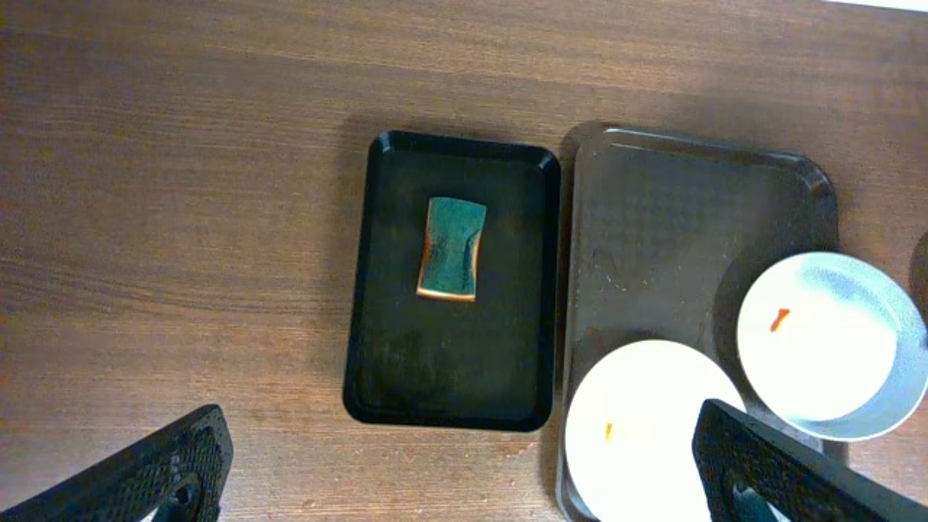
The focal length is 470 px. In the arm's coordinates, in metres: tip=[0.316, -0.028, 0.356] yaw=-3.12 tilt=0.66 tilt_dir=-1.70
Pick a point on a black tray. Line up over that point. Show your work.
Black tray: at (450, 367)
Going straight down, the gripper lands at: (420, 369)
Error right in the image ~ 0.028 m
Error up in the image ~ 0.001 m
Image right, in the arm's axes = (cos(yaw), sin(yaw)) = (cos(-3.12), sin(-3.12)) = (-1.000, -0.022)
Image up, in the arm's axes = (-sin(yaw), cos(yaw)) = (0.022, -1.000)
Move = error right * image right + error up * image up = 0.028 * (-1.000, -0.022) + 0.001 * (0.022, -1.000) = (-0.028, -0.002) m
New position = tip + move = (0.316, -0.028) + (-0.028, -0.002) = (0.288, -0.030) m
Distance to move = sqrt((-0.028)**2 + (-0.002)**2) = 0.028 m
Already lined up (within 0.02 m)? 0.028 >= 0.02, so no
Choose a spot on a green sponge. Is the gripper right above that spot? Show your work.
Green sponge: at (456, 215)
Going straight down, the gripper lands at: (420, 369)
Error right in the image ~ 0.028 m
Error up in the image ~ 0.145 m
Image right, in the arm's axes = (cos(yaw), sin(yaw)) = (cos(-3.12), sin(-3.12)) = (-1.000, -0.022)
Image up, in the arm's axes = (-sin(yaw), cos(yaw)) = (0.022, -1.000)
Move = error right * image right + error up * image up = 0.028 * (-1.000, -0.022) + 0.145 * (0.022, -1.000) = (-0.025, -0.146) m
New position = tip + move = (0.316, -0.028) + (-0.025, -0.146) = (0.291, -0.174) m
Distance to move = sqrt((-0.025)**2 + (-0.146)**2) = 0.148 m
Lined up (within 0.02 m)? 0.148 >= 0.02, so no
